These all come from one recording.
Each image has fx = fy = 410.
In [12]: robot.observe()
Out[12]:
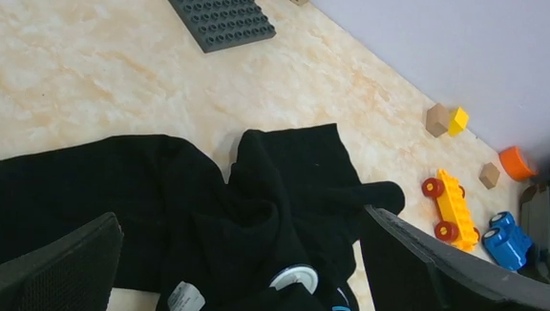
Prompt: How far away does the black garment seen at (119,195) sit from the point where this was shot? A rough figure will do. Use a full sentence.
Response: The black garment seen at (119,195) has a depth from the camera of 13 inches.

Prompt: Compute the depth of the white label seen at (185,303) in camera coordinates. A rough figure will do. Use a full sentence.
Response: The camera sees the white label seen at (185,303) at a depth of 12 inches.

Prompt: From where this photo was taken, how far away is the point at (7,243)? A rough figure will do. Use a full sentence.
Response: The estimated depth of the point at (7,243) from the camera is 11 inches.

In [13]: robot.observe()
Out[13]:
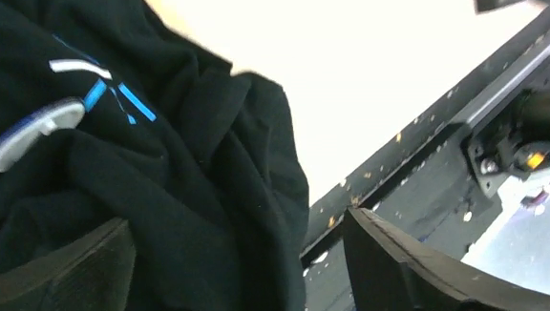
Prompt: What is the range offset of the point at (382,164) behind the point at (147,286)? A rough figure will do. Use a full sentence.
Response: The difference in camera distance, the point at (382,164) minus the point at (147,286), is 8 inches.

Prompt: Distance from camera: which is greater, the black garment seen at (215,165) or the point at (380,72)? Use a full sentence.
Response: Of the black garment seen at (215,165) and the point at (380,72), the camera is farther from the point at (380,72).

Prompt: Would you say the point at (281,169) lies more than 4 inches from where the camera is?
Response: Yes

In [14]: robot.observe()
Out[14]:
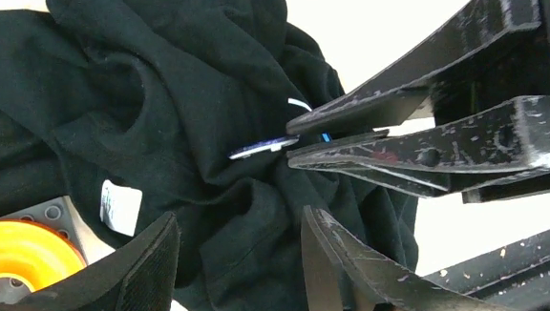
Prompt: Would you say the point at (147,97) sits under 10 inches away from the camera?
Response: Yes

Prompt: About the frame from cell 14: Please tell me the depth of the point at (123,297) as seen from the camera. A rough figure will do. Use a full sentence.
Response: From the look of it, the point at (123,297) is 3 inches from the camera.

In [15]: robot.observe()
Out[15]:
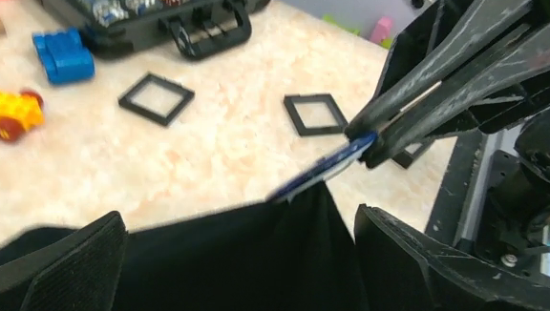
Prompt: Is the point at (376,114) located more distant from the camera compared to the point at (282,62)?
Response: No

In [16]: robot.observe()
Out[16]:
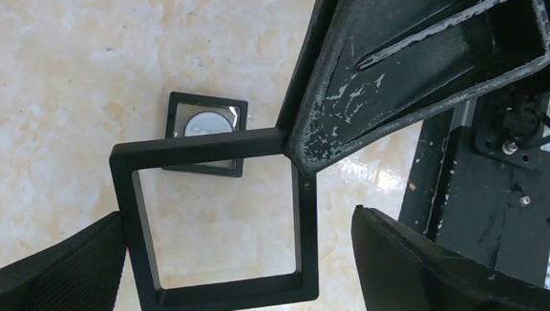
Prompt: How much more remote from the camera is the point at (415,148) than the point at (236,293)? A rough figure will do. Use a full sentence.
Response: The offset in depth of the point at (415,148) relative to the point at (236,293) is 10 inches.

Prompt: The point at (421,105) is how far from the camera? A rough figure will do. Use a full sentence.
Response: The point at (421,105) has a depth from the camera of 5 inches.

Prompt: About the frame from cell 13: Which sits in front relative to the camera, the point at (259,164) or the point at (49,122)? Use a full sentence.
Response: Of the point at (49,122) and the point at (259,164), the one nearer the lens is the point at (49,122).

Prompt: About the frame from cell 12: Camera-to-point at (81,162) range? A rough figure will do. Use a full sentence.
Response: The distance from the camera to the point at (81,162) is 13 inches.

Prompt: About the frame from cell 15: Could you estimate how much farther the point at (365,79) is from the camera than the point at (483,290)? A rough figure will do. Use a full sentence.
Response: The additional distance from the camera to the point at (365,79), beyond the point at (483,290), is 22 inches.

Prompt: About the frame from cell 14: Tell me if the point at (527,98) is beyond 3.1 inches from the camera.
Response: Yes

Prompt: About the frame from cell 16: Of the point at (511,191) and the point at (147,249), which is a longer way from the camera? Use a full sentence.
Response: Of the point at (511,191) and the point at (147,249), the more distant from the viewpoint is the point at (511,191).

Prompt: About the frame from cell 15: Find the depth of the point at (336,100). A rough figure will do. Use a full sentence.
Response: The point at (336,100) is at a depth of 23 inches.

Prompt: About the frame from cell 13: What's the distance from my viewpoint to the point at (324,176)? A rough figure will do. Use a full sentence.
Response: Measured from the camera, the point at (324,176) is 13 inches away.

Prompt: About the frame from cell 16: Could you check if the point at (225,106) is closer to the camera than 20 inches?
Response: Yes

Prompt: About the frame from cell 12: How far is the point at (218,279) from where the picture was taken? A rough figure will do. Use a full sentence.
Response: The distance between the camera and the point at (218,279) comes out to 12 inches.

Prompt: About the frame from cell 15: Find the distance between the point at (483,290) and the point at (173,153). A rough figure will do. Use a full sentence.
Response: A string stretched from the point at (483,290) to the point at (173,153) would measure 16 inches.

